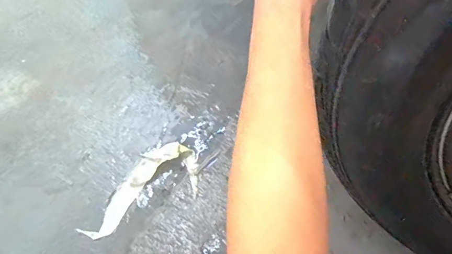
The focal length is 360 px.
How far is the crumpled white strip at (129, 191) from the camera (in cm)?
70.8
